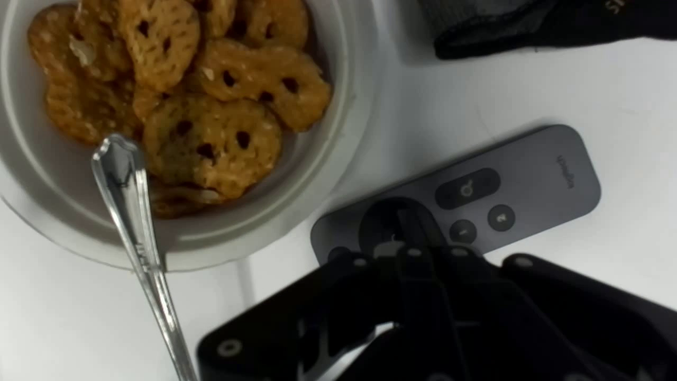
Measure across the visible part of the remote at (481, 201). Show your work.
Real size ≈ 14.1 cm
Edge pixels: (320, 264), (590, 159)
Apparent size = √((590 − 320)² + (264 − 159)²) = 290 px
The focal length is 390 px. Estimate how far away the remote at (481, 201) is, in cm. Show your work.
Distance from the camera = focal length × real size ÷ apparent size = 390 × 14.1 ÷ 290 = 19.0 cm
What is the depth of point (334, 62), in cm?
15.4
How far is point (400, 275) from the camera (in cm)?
10.9
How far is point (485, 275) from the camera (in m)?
0.111
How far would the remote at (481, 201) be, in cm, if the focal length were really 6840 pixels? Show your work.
Distance from the camera = focal length × real size ÷ apparent size = 6840 × 14.1 ÷ 290 = 332.6 cm
